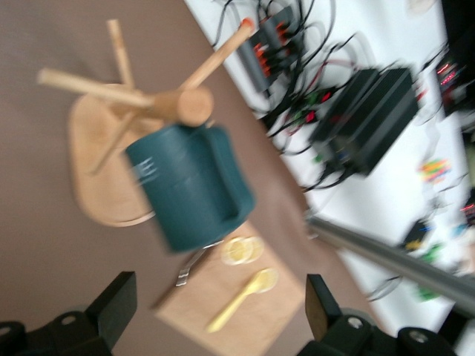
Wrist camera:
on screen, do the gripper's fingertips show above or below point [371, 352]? Above
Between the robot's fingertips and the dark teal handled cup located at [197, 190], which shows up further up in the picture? The dark teal handled cup located at [197, 190]
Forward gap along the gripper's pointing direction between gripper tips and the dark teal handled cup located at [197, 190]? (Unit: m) 0.061 m
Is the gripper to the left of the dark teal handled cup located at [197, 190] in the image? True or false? False
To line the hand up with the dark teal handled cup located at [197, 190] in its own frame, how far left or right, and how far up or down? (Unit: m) Left 0.022 m / up 0.050 m
